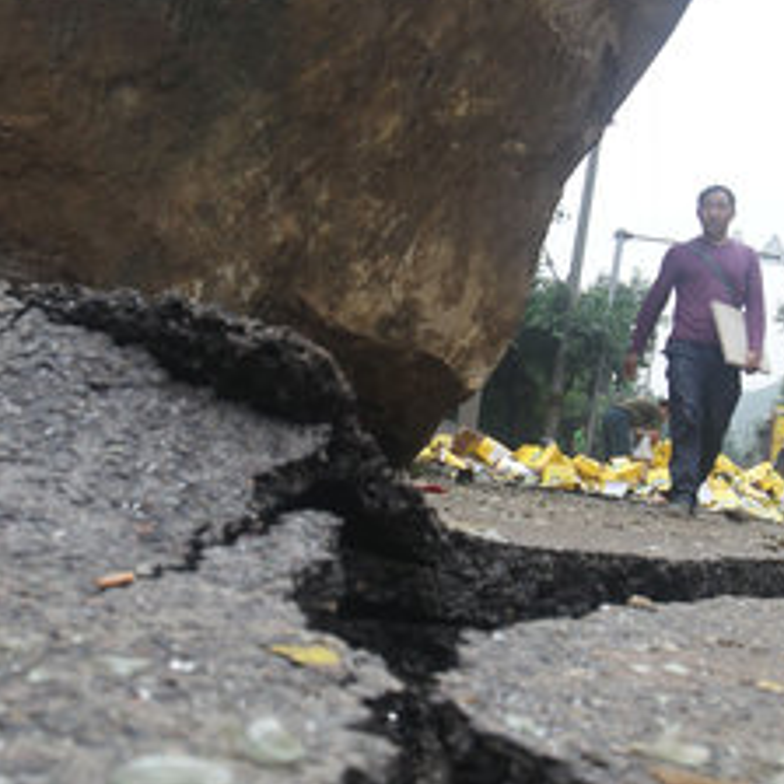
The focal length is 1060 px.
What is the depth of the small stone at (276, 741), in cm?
85.2
